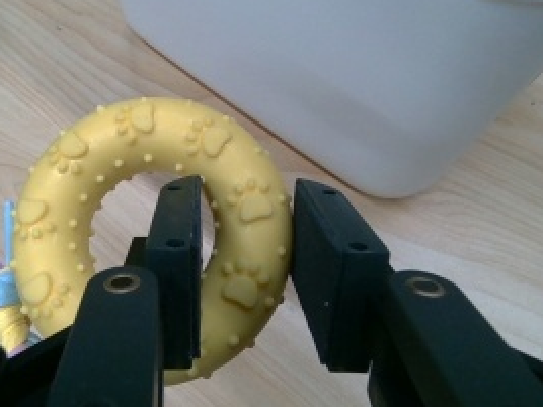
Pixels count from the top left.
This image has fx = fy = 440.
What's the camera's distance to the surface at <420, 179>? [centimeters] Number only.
23.5

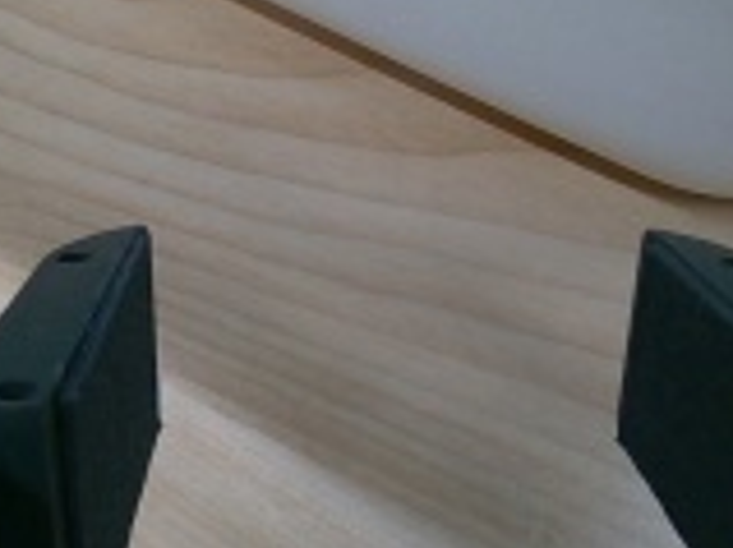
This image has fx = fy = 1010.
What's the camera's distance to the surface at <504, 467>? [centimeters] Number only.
16.7

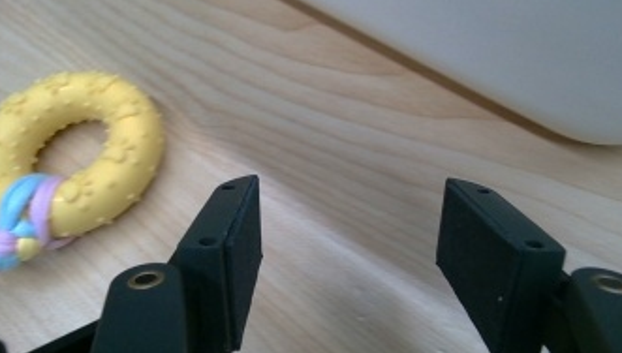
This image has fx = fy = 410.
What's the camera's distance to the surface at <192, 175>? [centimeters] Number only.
15.9

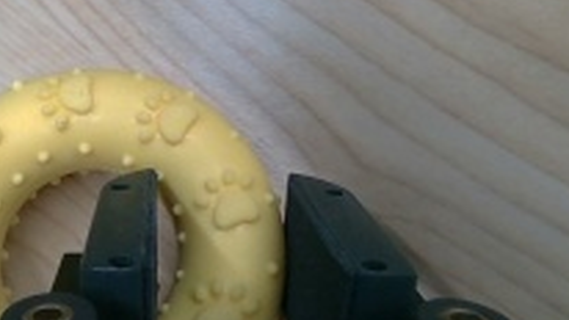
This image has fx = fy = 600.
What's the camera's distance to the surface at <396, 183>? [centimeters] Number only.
12.2

